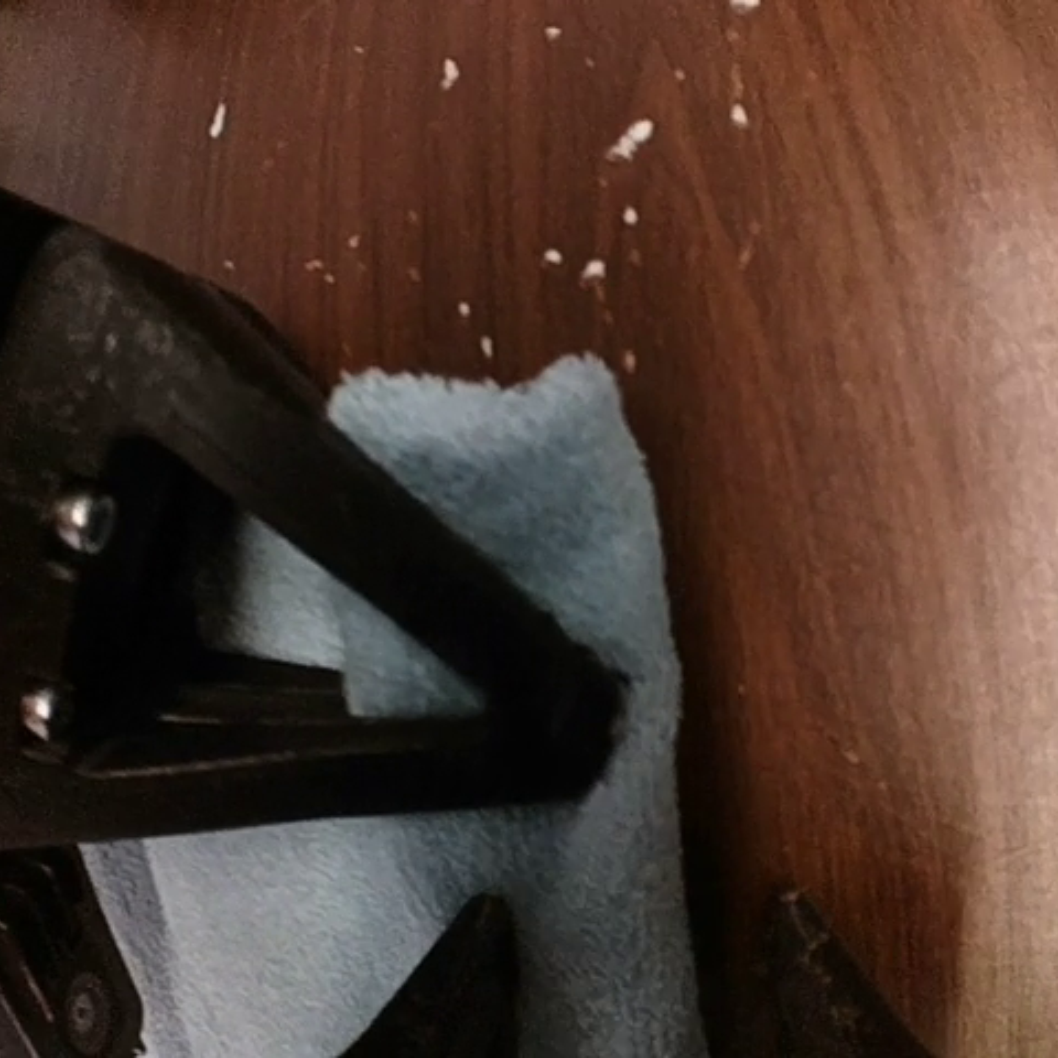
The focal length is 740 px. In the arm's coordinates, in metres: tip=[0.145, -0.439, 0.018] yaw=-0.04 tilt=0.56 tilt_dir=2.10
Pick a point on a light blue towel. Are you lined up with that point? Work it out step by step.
Light blue towel: pixel (270, 937)
Spot straight below the gripper: (641, 935)
Offset right in the picture ≈ -0.066 m
Offset up in the picture ≈ -0.014 m
Picture right, in the arm's axes = (cos(yaw), sin(yaw)) = (cos(-0.04), sin(-0.04)) = (0.999, -0.040)
Picture up, in the arm's axes = (-sin(yaw), cos(yaw)) = (0.040, 0.999)
Move = offset right × picture right + offset up × picture up = -0.066 × (0.999, -0.040) + (-0.014) × (0.040, 0.999) = (-0.066, -0.011) m
Target = tip + move = (0.145, -0.439) + (-0.066, -0.011) = (0.079, -0.450) m
Distance to move = √((-0.066)² + (-0.011)²) = 0.067 m
Lined up (within 0.02 m)? 0.067 ≥ 0.02, so no
